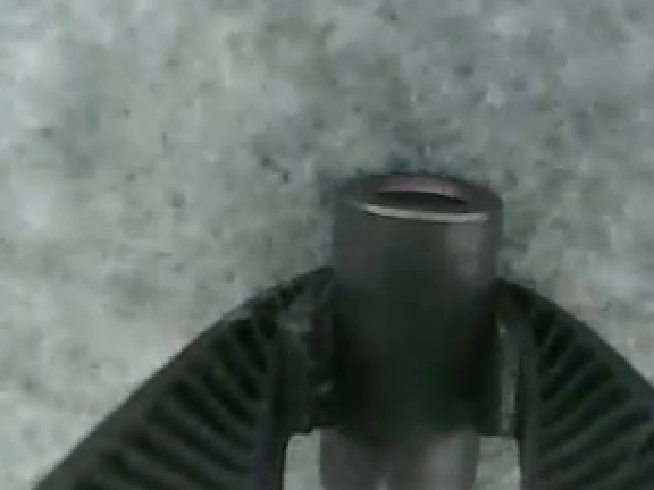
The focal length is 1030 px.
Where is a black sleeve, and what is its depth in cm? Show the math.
Location: (409, 266)
Edges: (335, 340), (496, 347)
Size in the image = √((496 − 335)² + (347 − 340)²) = 161 px
Real size ≈ 1.8 cm
Distance = focal length × real size / size in the image = 1030 × 1.8 / 161 = 11.5 cm
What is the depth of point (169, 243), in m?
0.118
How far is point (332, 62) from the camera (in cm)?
11.4
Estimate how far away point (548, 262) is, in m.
0.119
